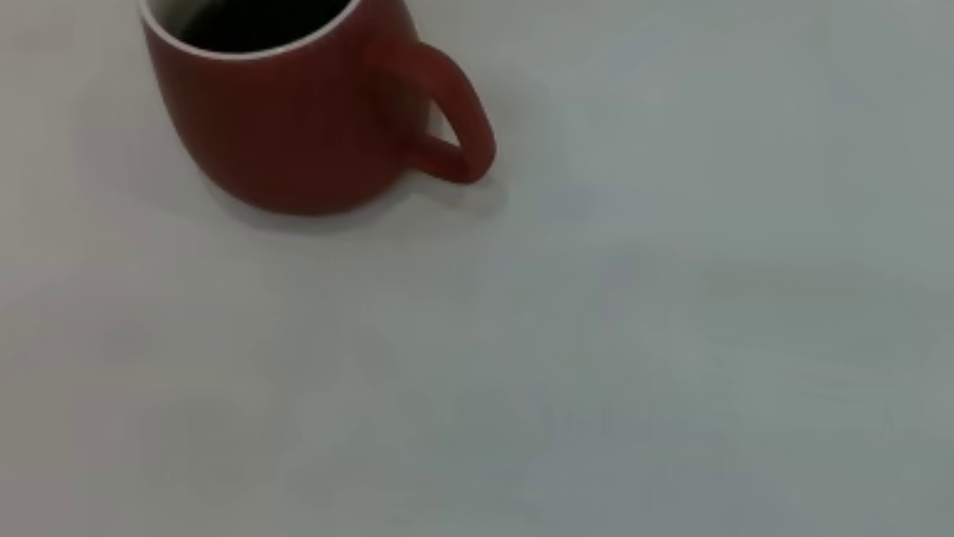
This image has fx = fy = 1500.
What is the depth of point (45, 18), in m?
0.622
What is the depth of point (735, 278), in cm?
56.4
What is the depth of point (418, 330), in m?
0.551
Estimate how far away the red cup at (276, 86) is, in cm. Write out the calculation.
Real size ≈ 9.7 cm
Opposite edges: (185, 148), (405, 0)
Size in pixels = √((405 − 185)² + (148 − 0)²) = 265 px
Distance from the camera = focal length × real size / size in pixels = 1500 × 9.7 / 265 = 54.9 cm
